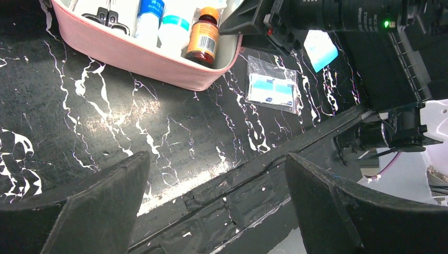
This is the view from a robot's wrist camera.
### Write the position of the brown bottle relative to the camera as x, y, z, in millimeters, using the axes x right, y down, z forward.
-26, -113, 327

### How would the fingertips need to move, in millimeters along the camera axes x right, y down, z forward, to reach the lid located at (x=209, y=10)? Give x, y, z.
-14, -203, 208

